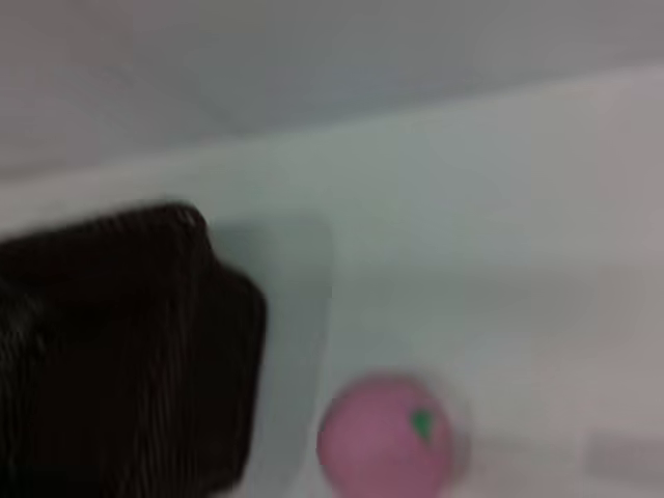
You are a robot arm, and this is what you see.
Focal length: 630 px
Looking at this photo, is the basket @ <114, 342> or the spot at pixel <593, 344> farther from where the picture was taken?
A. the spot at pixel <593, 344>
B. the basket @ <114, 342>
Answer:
B
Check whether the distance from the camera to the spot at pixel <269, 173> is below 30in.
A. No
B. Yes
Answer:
B
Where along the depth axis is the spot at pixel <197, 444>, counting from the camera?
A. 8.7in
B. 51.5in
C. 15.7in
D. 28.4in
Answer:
C
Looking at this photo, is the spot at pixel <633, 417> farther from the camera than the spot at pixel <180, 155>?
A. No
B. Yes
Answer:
A
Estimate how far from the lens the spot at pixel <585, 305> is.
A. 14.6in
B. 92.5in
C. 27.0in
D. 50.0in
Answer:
A
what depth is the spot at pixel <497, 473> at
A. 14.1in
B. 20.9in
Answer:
A
